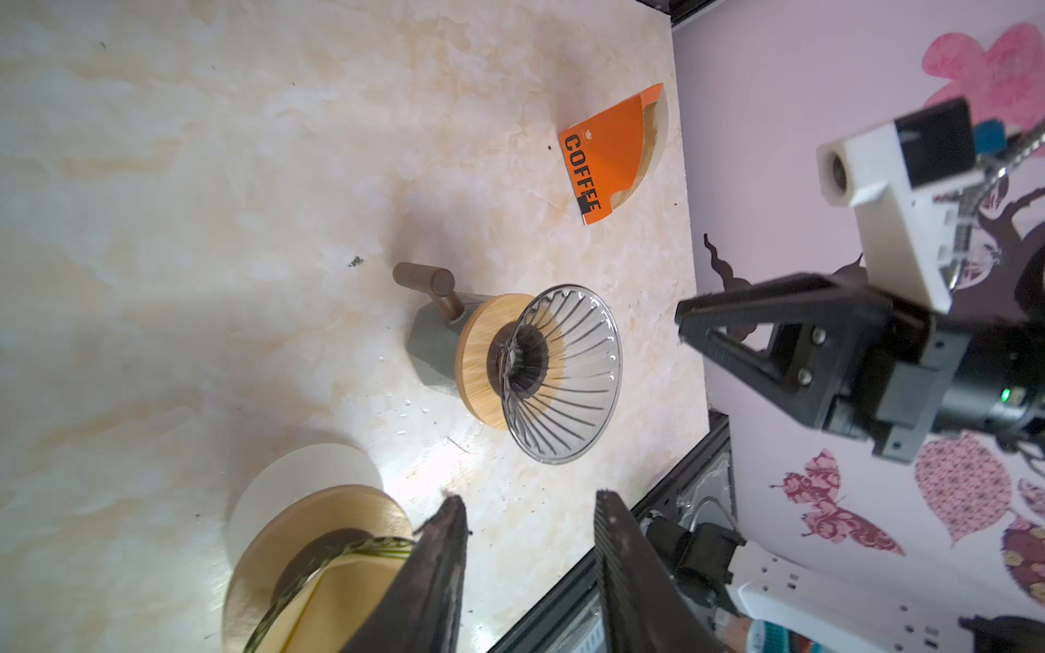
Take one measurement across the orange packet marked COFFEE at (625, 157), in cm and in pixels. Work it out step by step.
Physical span ≈ 8.4 cm
Edge pixels: (603, 112), (639, 184)
Span in the image = √((639 − 603)² + (184 − 112)²) = 80 px
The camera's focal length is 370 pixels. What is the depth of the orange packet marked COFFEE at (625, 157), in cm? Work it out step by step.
Depth = focal length × physical span ÷ span in the image = 370 × 8.4 ÷ 80 = 38.9 cm
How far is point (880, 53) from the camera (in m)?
0.487
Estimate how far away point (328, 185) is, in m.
0.296
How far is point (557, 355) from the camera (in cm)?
29.5
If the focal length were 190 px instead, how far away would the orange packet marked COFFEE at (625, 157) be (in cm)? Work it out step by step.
Depth = focal length × physical span ÷ span in the image = 190 × 8.4 ÷ 80 = 19.9 cm
